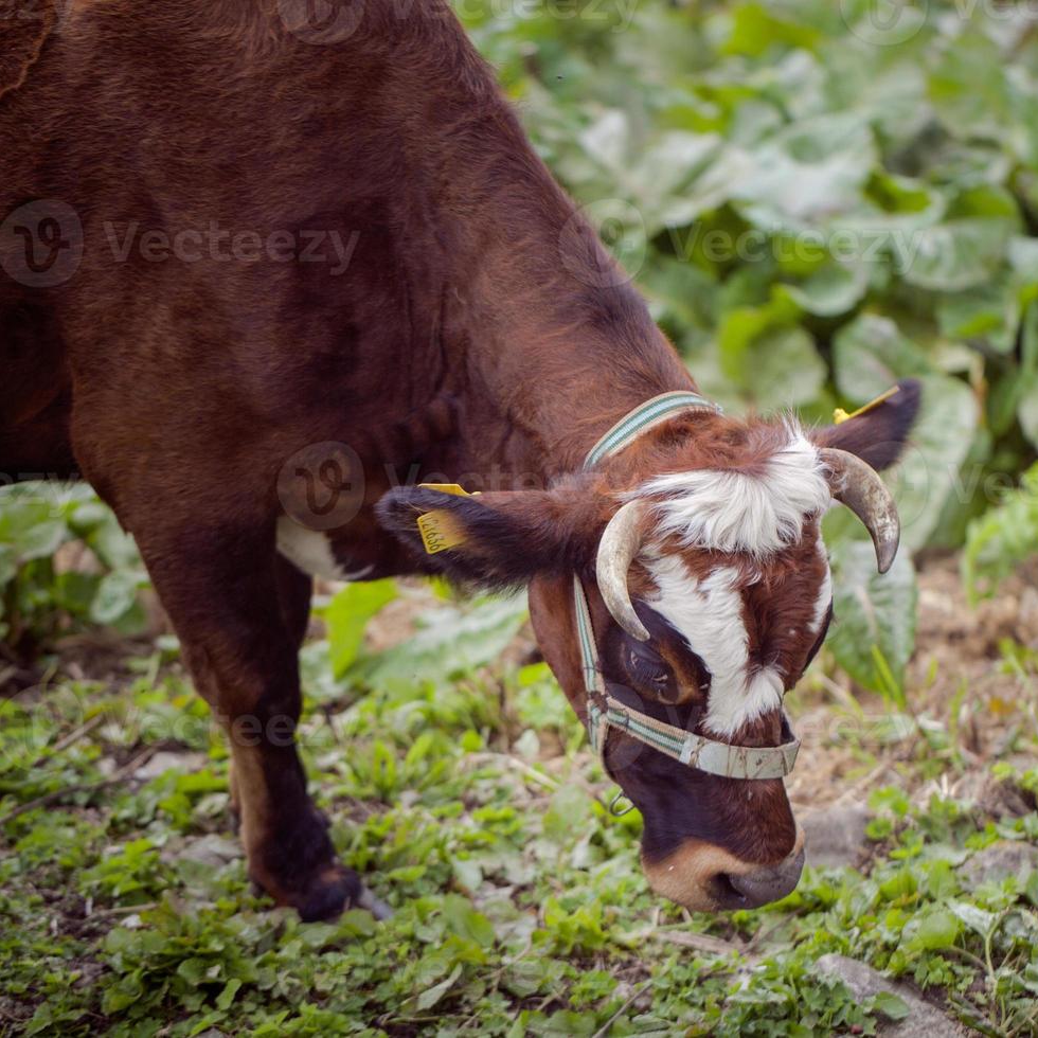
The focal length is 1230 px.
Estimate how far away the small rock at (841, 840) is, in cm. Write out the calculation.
Endpoints: (799, 816), (873, 816)
True size ≈ 22.5 cm
Apparent size = 873 − 799 = 74 px
Distance = focal length × true size ÷ apparent size = 1230 × 22.5 ÷ 74 = 374.0 cm
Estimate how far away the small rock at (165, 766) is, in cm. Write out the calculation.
Endpoints: (132, 772), (207, 758)
True size ≈ 27.2 cm
Apparent size = √((207 − 132)² + (772 − 758)²) = 76 px
Distance = focal length × true size ÷ apparent size = 1230 × 27.2 ÷ 76 = 440.2 cm
